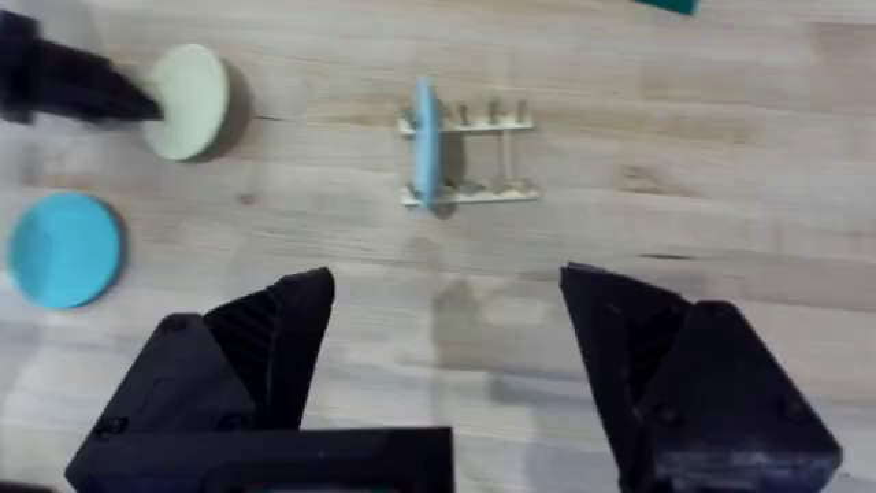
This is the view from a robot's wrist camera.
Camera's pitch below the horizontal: 83 deg
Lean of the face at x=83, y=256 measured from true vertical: 88 deg
